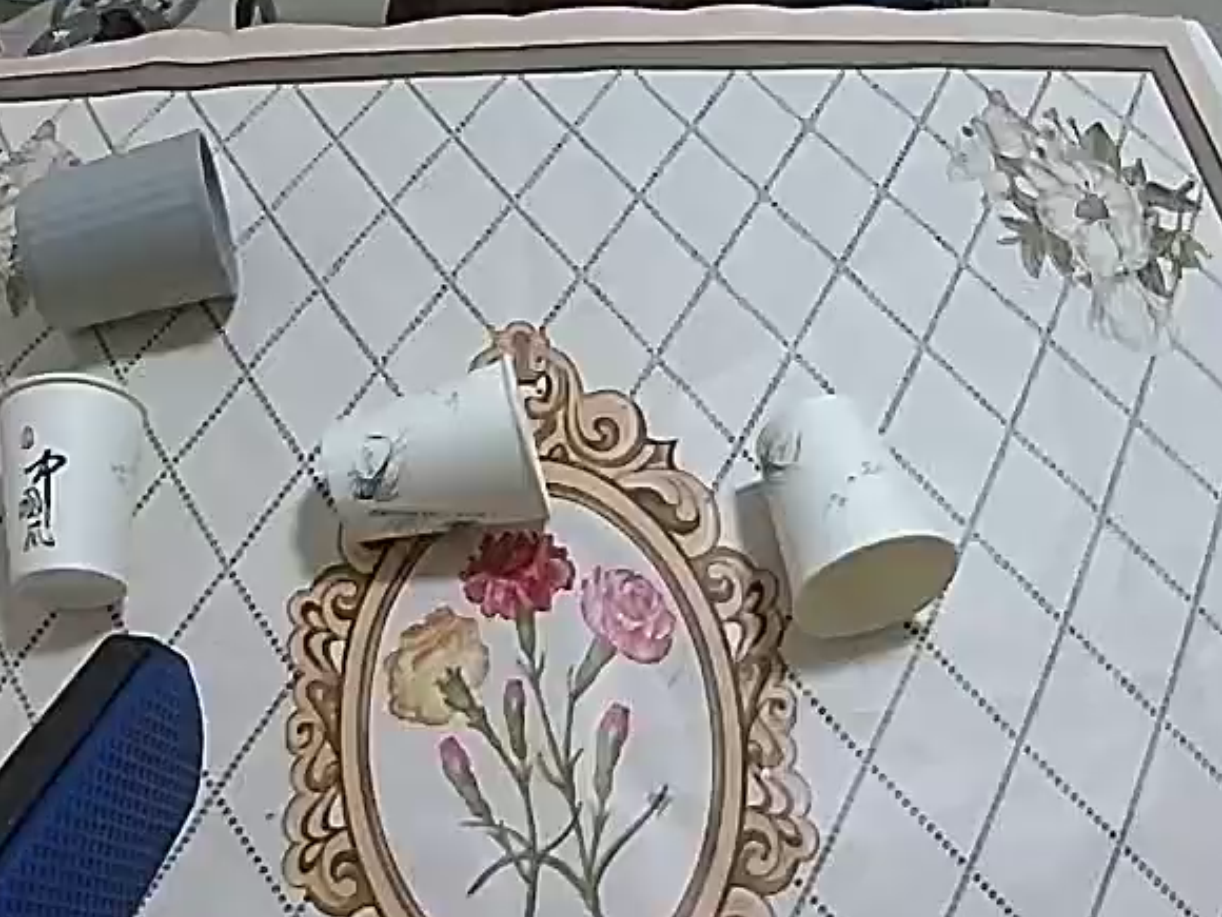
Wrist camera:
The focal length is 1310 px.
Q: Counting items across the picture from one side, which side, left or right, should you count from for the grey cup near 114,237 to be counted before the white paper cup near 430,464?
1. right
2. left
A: 2
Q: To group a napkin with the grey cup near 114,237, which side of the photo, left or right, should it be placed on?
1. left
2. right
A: 1
